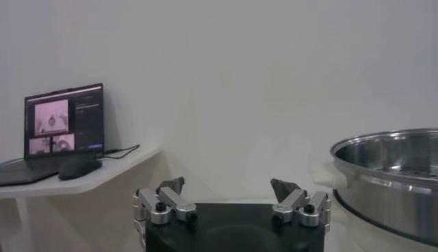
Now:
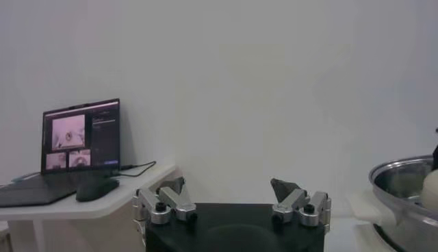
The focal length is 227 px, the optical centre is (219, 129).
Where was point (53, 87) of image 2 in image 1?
[34, 72]
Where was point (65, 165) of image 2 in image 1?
[48, 150]
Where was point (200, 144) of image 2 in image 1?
[183, 127]
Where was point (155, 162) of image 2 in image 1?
[138, 145]
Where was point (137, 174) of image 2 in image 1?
[121, 156]
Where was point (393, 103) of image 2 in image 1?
[364, 87]
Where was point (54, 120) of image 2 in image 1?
[36, 106]
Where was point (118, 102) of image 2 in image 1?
[101, 86]
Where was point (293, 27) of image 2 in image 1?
[272, 13]
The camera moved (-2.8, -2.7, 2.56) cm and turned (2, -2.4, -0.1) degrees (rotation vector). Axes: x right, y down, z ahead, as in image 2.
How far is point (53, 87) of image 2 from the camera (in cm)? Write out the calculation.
Match in image 1: (34, 72)
Lens distortion: small
With the camera's turn undone = (34, 72) rotated by (-2, 2.4, 0.1) degrees = (51, 82)
Disparity in y = 82 - 87 = -5 px, too small to triangulate
Depth by eye ≈ 91.3 cm
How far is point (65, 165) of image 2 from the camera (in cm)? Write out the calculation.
Match in image 1: (48, 150)
Lens distortion: small
With the camera's turn undone = (48, 150) rotated by (-2, 2.4, 0.1) degrees = (62, 157)
Disparity in y = 157 - 165 = -8 px, too small to triangulate
Depth by eye ≈ 82.5 cm
